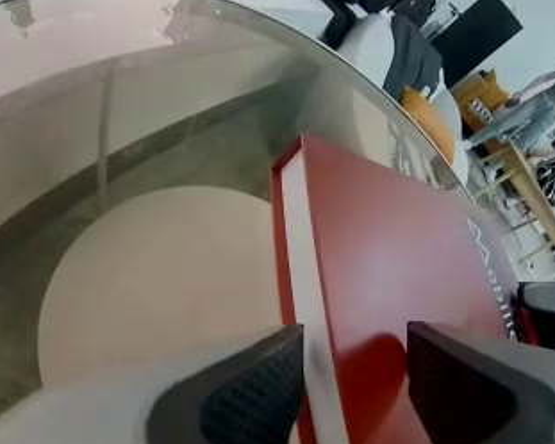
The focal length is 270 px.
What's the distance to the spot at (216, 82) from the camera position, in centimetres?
About 28.6 centimetres.
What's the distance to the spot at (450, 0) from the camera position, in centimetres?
About 164.0 centimetres.
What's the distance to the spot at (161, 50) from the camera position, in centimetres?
About 22.8 centimetres.
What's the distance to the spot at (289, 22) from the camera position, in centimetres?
About 49.2 centimetres.
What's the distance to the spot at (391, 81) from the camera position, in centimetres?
About 77.1 centimetres.
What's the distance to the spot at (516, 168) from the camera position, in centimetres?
About 125.9 centimetres.
